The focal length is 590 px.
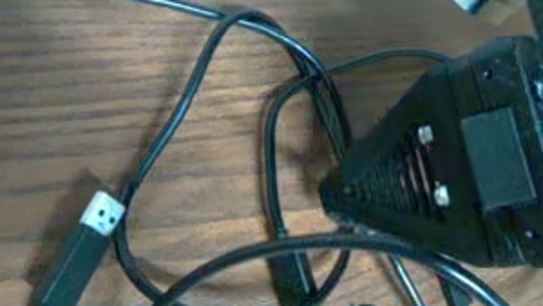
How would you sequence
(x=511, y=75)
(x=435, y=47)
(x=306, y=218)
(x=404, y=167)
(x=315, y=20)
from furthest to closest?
(x=435, y=47)
(x=315, y=20)
(x=306, y=218)
(x=404, y=167)
(x=511, y=75)

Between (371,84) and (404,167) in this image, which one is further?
(371,84)

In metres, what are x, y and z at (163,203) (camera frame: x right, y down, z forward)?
(-0.040, 0.019, 0.229)

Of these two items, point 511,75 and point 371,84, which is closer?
point 511,75

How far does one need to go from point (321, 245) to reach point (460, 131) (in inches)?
2.52

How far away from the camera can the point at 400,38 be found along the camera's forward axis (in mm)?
313

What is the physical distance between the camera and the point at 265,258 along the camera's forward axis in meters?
0.239

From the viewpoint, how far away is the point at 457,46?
0.332 meters

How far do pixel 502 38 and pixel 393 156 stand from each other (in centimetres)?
5.6

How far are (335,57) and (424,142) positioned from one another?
11.0 cm

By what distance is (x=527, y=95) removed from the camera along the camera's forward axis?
155mm

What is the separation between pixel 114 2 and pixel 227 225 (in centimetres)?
10.2

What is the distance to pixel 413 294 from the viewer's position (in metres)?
0.262

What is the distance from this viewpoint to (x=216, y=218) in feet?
0.774

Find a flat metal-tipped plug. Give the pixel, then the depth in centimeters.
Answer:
(102, 212), 20.6 centimeters

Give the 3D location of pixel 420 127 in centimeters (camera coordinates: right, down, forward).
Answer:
(4.9, -0.8, 18.9)

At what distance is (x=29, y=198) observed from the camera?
0.685ft

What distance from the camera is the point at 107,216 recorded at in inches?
8.15
